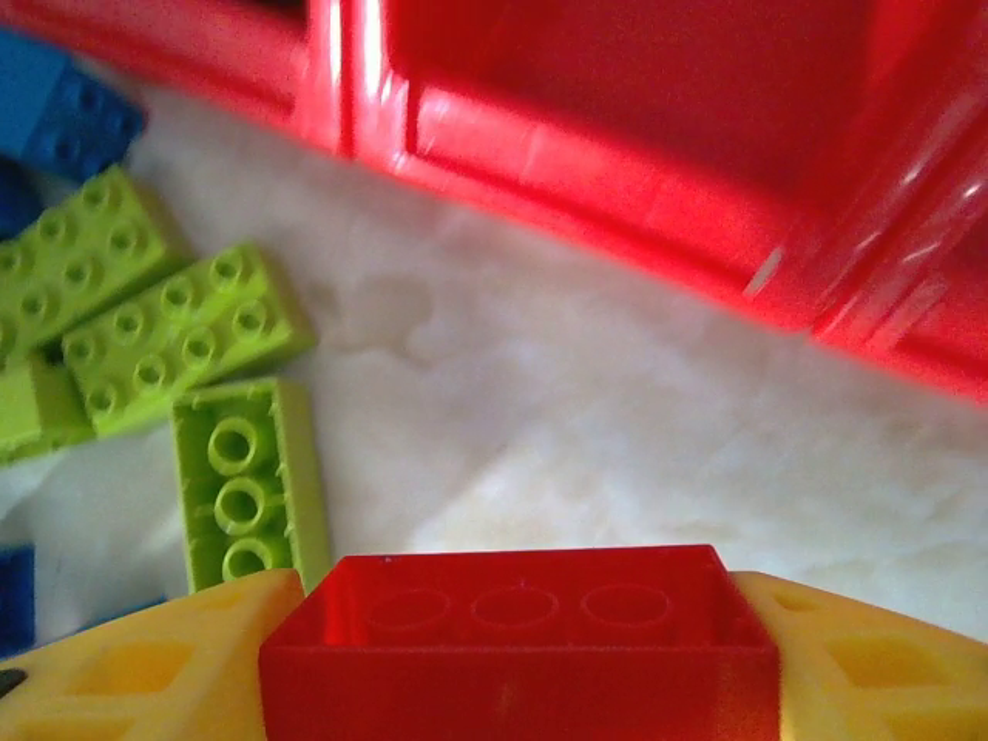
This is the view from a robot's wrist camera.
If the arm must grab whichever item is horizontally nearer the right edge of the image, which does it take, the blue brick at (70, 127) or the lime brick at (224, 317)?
the lime brick
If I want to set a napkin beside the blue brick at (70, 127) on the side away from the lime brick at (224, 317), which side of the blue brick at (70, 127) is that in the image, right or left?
left
